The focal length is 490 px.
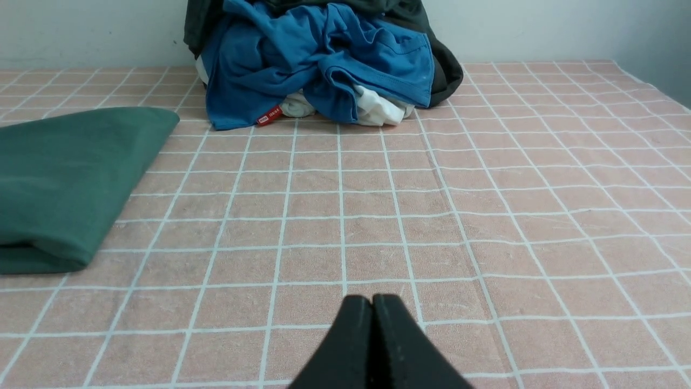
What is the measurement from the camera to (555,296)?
33.4cm

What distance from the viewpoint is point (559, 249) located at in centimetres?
37.7

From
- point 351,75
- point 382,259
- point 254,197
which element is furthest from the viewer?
point 351,75

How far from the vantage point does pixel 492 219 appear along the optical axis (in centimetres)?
41.0

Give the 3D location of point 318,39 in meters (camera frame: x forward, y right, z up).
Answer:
(0.541, -0.041, 0.181)

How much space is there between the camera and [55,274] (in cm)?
34.5

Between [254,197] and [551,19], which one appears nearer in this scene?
[254,197]

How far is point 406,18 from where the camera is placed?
0.58m

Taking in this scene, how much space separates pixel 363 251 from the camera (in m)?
0.37

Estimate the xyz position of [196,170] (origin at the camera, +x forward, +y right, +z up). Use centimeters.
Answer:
(47.2, -15.3, 3.1)

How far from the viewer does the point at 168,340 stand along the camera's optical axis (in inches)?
11.71

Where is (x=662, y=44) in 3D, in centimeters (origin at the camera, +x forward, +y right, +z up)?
(76.5, 47.8, 24.8)

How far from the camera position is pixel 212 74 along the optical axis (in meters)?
0.56

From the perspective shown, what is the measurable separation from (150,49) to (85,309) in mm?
508

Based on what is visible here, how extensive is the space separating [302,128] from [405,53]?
148 mm

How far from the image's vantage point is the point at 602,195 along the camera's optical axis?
442mm

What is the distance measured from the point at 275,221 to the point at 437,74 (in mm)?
304

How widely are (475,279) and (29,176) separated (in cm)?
35.9

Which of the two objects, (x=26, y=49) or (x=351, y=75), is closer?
(x=351, y=75)

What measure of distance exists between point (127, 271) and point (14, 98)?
40.5cm

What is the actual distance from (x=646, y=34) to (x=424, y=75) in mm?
425

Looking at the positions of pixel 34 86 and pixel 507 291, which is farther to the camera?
pixel 34 86

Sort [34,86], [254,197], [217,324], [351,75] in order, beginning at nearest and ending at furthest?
[217,324] → [254,197] → [351,75] → [34,86]
